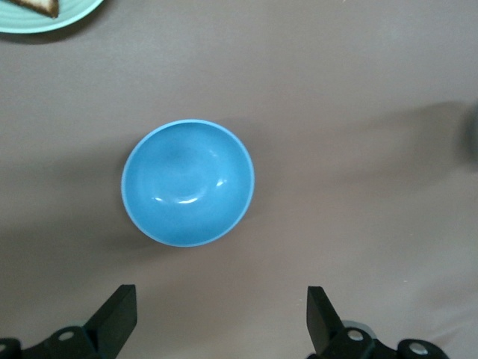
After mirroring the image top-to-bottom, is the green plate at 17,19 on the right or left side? left
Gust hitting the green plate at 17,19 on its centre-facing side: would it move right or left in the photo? left
